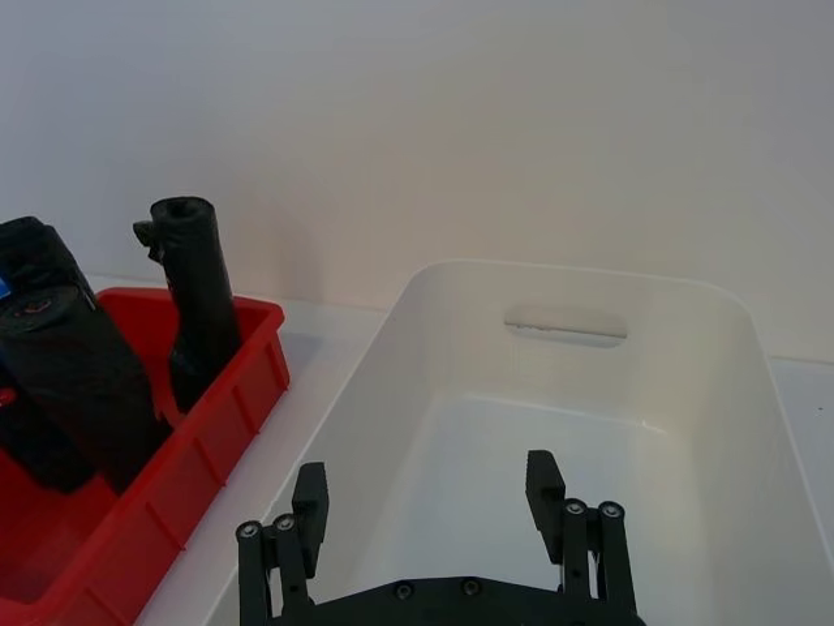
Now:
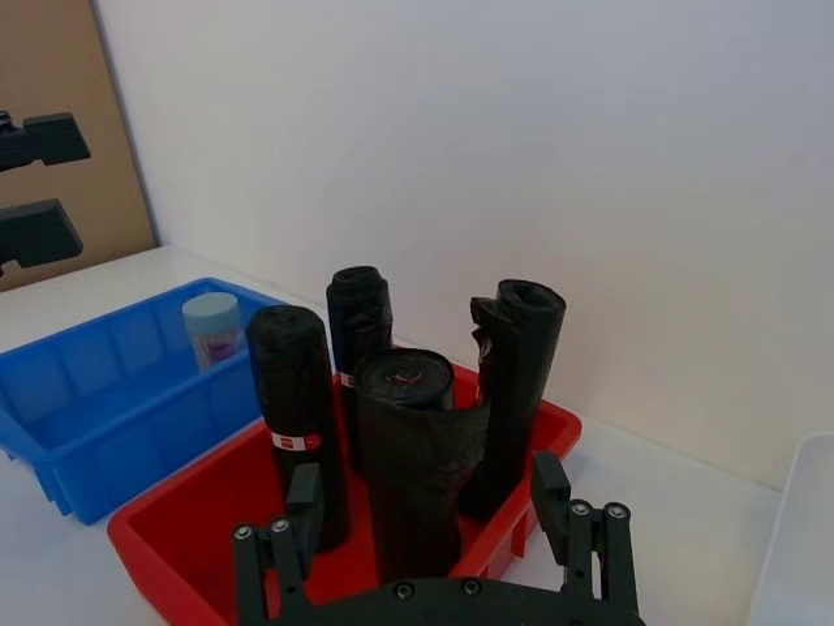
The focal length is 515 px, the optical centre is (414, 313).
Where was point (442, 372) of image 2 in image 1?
[72, 295]
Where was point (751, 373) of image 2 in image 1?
[420, 233]
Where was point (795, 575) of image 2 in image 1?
[457, 377]
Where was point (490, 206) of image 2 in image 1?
[173, 132]
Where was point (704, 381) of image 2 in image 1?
[393, 249]
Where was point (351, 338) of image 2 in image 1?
[29, 290]
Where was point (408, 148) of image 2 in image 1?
[73, 84]
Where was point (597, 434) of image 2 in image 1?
[333, 318]
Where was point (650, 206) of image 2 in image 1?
[299, 105]
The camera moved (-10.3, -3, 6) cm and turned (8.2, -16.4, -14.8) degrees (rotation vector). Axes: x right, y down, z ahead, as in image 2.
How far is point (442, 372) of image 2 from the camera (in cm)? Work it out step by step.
Same point in image 1: (72, 295)
Lens distortion: small
With the camera's turn undone = (72, 295) rotated by (-8.2, 16.4, 14.8) degrees = (259, 308)
Parallax in x = 259 - 442 = -183 px
Pixels from centre = 259 - 414 = -155 px
Depth = (focal length * move right - pixels from centre * move ahead) / parallax = (515 * (-10.3) - (-155) * 6) / (-183) = (-5304.5 - (-930)) / (-183) = -4374.5 / (-183) = 23.9 cm
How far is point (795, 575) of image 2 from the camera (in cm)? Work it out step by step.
Same point in image 1: (457, 377)
Lens distortion: small
With the camera's turn undone = (457, 377) rotated by (-8.2, 16.4, 14.8) degrees = (585, 490)
Parallax in x = 585 - 795 = -210 px
Pixels from centre = 585 - 414 = 171 px
Depth = (focal length * move right - pixels from centre * move ahead) / parallax = (515 * (-10.3) - 171 * 6) / (-210) = (-5304.5 - 1026) / (-210) = -6330.5 / (-210) = 30.1 cm
